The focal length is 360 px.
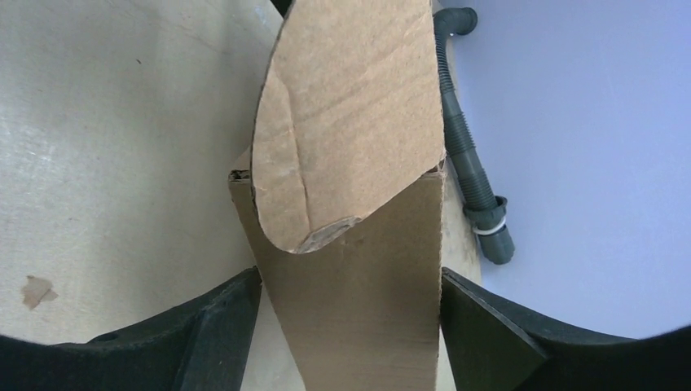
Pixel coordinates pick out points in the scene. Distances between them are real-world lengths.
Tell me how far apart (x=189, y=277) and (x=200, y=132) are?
0.357ft

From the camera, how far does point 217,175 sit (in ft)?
0.90

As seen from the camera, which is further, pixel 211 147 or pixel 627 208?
pixel 627 208

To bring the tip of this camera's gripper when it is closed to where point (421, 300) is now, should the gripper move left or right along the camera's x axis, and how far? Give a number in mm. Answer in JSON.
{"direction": "right", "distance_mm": 25}

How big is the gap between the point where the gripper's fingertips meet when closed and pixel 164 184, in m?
0.16

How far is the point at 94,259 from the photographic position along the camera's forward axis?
0.670 ft

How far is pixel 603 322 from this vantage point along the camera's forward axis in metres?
0.51

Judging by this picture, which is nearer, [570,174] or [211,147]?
[211,147]

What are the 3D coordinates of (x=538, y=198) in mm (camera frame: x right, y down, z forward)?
(317, -3, 601)

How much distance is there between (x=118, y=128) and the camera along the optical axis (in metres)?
0.23

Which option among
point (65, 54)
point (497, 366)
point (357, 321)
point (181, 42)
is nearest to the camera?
point (497, 366)

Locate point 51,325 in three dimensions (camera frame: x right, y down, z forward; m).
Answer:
(-0.159, 0.066, 0.184)

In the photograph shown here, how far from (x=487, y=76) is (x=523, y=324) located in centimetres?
72.5

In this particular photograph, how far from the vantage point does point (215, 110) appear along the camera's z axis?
283 mm

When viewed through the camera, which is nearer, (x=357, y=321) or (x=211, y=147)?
(x=357, y=321)

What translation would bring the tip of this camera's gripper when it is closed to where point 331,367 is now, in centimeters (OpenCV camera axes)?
(-0.7, 4.5, 0.1)

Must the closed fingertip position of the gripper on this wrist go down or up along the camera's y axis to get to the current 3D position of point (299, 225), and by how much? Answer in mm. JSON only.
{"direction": "up", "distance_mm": 21}

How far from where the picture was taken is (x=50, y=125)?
0.20m

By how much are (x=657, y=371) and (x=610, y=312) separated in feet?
1.93

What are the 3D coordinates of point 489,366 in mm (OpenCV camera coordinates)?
(35, 42, 89)

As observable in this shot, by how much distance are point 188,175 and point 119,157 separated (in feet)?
0.15

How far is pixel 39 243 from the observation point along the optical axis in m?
0.19

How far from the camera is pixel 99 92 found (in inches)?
8.79

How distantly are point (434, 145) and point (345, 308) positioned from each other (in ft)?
0.23

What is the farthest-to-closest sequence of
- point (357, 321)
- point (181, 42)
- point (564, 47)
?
point (564, 47), point (181, 42), point (357, 321)

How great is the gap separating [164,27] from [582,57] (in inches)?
25.40

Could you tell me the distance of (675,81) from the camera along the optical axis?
0.52m
